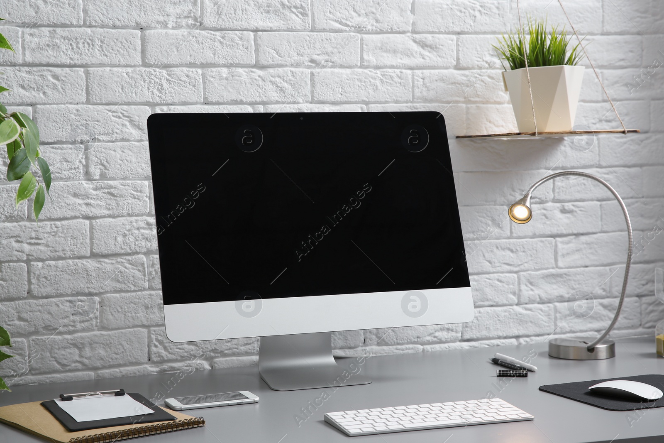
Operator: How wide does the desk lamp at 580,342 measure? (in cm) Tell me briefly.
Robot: Approximately 20 cm.
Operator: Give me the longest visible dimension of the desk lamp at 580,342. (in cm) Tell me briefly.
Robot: Looks like 35 cm.
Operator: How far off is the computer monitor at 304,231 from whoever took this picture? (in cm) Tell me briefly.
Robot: 166 cm from the camera.
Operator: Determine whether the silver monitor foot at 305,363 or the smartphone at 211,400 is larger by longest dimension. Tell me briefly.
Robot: bigger is the silver monitor foot
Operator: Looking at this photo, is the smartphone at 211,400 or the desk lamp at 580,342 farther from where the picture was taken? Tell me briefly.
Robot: It's the desk lamp.
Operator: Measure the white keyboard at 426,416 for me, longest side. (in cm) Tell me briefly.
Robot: Probably 30 cm.
